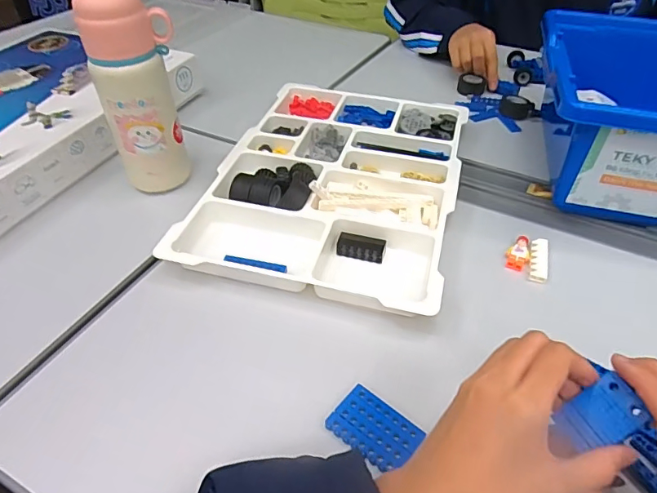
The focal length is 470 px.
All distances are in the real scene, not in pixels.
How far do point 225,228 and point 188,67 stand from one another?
0.340 meters

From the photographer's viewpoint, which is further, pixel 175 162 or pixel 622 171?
pixel 175 162

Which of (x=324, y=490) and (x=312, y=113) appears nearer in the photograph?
(x=324, y=490)

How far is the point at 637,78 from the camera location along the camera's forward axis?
2.321 ft

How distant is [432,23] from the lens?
0.855 m

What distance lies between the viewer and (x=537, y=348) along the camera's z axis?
0.278 metres

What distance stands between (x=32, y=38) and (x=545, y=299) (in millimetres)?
839

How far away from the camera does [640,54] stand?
0.696 meters

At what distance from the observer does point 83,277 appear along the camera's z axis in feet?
1.921

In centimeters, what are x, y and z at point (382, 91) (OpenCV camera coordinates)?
(9.0, -25.7, 78.4)

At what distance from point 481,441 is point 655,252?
36.9cm

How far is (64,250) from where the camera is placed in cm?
55.4

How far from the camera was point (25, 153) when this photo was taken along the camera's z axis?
0.523 meters

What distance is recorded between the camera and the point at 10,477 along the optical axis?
1.187 feet

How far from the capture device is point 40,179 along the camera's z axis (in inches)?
20.98

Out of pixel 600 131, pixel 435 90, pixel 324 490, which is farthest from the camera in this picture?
pixel 435 90

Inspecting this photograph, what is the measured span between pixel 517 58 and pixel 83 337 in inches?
31.65

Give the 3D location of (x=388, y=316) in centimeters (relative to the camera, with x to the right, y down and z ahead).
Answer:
(5.6, 6.4, 43.3)

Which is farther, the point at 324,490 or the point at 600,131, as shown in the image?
the point at 600,131

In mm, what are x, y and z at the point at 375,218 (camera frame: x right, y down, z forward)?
(50, -30, 497)

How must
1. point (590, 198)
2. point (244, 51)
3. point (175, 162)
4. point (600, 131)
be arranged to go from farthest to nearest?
point (244, 51)
point (175, 162)
point (590, 198)
point (600, 131)

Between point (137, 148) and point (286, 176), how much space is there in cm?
16.2

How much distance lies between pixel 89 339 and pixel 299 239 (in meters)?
0.209
